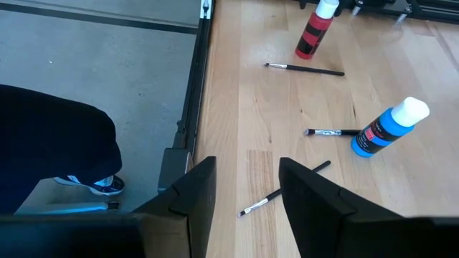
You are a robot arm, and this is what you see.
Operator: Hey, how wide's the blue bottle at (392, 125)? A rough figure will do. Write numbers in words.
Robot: three centimetres
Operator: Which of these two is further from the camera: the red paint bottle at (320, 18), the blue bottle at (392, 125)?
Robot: the red paint bottle
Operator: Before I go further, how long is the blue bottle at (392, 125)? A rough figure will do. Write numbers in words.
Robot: ten centimetres
